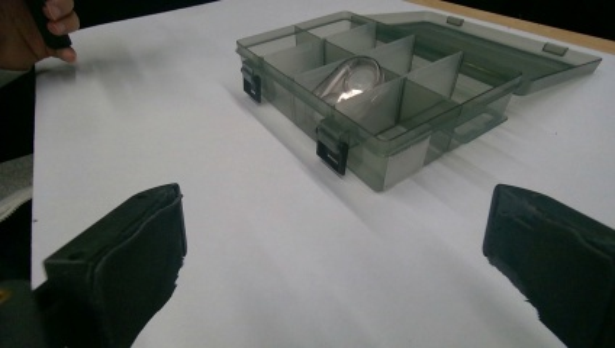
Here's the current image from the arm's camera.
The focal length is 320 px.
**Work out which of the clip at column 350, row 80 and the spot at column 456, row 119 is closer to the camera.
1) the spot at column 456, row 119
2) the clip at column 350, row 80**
1

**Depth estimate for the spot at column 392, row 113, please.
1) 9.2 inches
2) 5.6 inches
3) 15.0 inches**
1

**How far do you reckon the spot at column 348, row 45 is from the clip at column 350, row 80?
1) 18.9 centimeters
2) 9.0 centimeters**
2

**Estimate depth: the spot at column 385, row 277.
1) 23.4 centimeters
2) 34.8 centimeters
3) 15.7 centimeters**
3

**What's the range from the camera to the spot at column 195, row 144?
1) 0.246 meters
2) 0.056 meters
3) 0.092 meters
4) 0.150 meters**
1

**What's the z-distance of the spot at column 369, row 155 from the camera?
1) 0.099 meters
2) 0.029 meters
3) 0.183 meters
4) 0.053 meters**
3

